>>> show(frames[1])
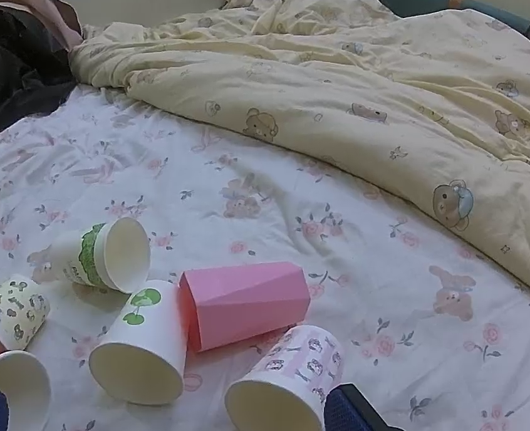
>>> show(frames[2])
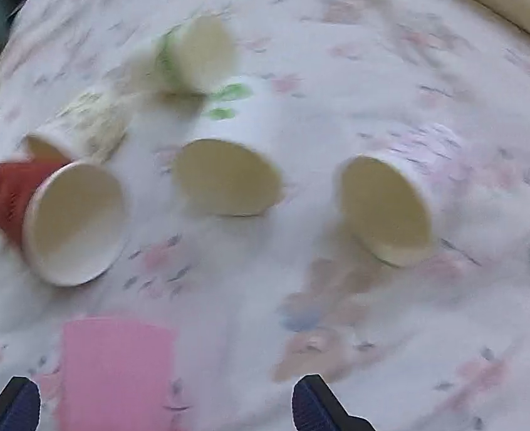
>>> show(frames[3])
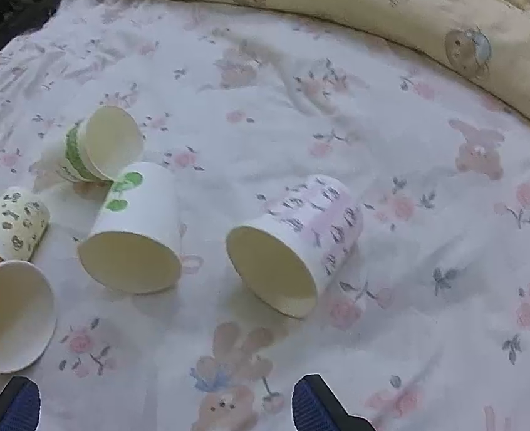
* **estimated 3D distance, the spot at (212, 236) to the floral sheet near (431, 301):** 168 millimeters
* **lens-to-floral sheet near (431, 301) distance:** 233 millimeters
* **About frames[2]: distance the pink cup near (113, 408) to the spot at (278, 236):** 147 millimeters
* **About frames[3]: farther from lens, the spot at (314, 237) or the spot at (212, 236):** the spot at (212, 236)
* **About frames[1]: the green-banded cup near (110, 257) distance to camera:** 319 millimeters
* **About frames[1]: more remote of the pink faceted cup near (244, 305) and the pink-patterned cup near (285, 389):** the pink faceted cup
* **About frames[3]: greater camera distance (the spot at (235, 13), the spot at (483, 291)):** the spot at (235, 13)
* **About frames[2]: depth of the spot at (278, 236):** 254 millimeters
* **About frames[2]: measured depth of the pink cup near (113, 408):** 164 millimeters
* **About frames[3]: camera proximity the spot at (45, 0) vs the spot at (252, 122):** the spot at (252, 122)
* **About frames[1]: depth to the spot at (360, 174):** 483 millimeters
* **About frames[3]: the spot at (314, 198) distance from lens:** 235 millimeters
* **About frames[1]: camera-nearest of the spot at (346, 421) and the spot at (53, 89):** the spot at (346, 421)
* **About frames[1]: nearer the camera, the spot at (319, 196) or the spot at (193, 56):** the spot at (319, 196)
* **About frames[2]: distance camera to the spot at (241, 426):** 190 millimeters
